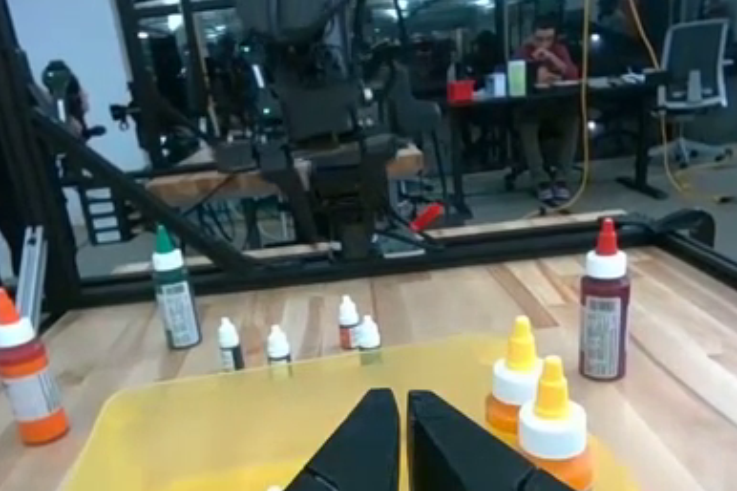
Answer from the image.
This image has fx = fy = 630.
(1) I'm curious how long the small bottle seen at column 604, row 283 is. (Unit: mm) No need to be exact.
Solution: 119
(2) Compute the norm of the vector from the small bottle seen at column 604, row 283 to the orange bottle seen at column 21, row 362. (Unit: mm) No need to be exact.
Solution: 421
